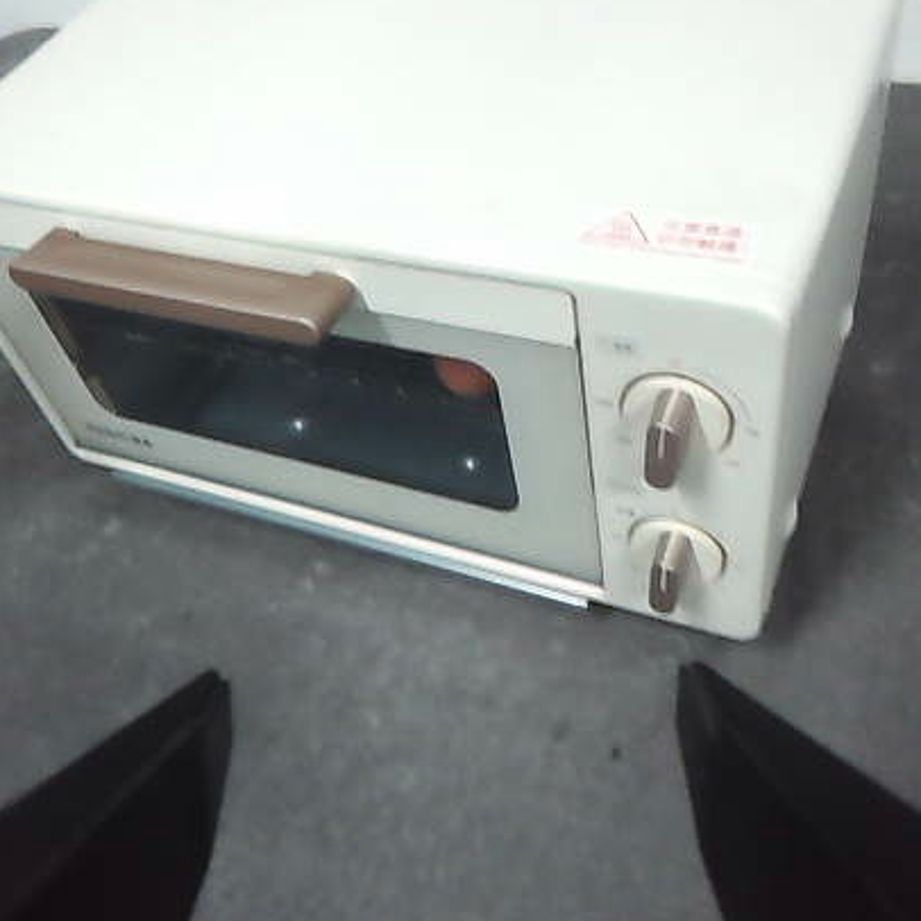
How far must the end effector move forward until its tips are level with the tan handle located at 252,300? Something like 23.8 cm.
